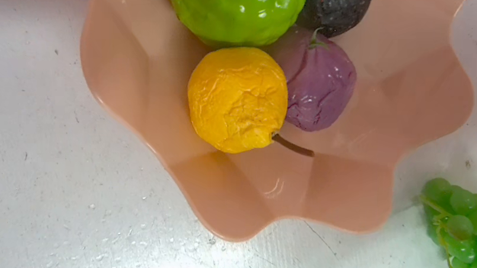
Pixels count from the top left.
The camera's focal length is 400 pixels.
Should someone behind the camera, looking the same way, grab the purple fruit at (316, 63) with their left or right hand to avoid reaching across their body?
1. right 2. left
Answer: 1
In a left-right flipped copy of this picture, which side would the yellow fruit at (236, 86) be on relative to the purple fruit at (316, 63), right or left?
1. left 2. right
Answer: 2
